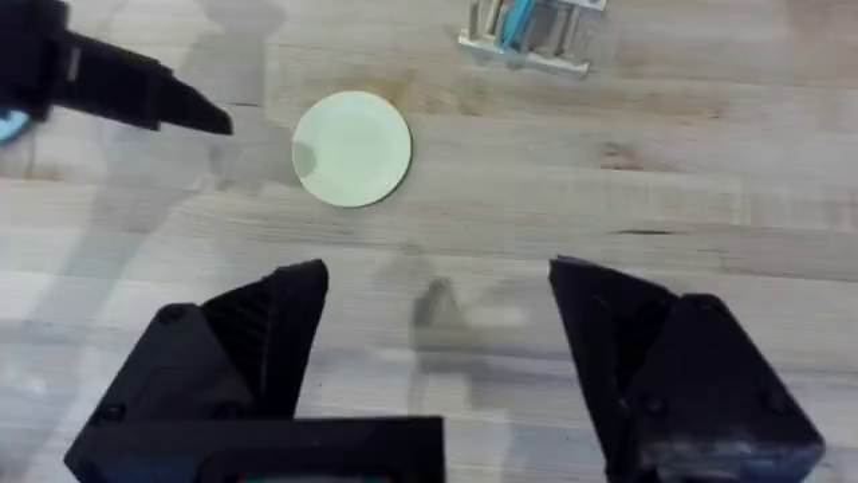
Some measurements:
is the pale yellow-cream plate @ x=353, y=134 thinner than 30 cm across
yes
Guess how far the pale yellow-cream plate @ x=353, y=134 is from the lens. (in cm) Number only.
47.7
